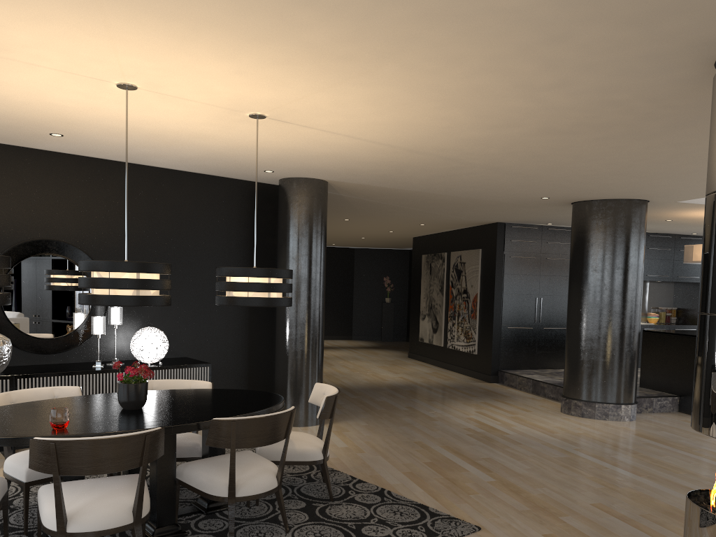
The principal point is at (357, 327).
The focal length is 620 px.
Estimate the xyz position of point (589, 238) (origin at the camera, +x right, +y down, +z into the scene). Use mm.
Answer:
(2891, -1120, 7721)

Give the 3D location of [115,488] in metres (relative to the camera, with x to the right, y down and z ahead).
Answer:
(-1.32, 0.87, 3.35)

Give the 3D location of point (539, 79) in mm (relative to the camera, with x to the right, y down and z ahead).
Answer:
(997, -1365, 3393)

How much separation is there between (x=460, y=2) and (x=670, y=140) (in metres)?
2.88

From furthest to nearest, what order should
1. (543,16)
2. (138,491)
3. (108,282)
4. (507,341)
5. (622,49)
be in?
(507,341) → (108,282) → (138,491) → (622,49) → (543,16)

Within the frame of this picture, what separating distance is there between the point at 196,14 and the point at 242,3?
26 cm

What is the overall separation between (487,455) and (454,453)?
1.04ft

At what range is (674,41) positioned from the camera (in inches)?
112

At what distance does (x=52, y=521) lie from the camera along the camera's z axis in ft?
10.0

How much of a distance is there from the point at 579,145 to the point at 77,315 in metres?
4.73

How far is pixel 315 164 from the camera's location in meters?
5.95

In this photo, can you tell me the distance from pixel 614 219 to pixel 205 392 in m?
5.54

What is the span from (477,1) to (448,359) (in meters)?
9.92

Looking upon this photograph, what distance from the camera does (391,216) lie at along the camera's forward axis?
10.0 meters

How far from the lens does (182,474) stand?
12.5ft

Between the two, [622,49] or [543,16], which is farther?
[622,49]

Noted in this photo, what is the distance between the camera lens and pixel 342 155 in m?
5.51

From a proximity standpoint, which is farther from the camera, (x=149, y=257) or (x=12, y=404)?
(x=149, y=257)

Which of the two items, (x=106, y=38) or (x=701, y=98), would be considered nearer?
(x=106, y=38)

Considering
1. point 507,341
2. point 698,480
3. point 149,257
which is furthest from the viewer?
point 507,341

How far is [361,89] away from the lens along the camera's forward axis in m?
3.65

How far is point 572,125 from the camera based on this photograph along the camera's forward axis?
4.30 m

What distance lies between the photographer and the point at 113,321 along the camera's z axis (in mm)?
5847
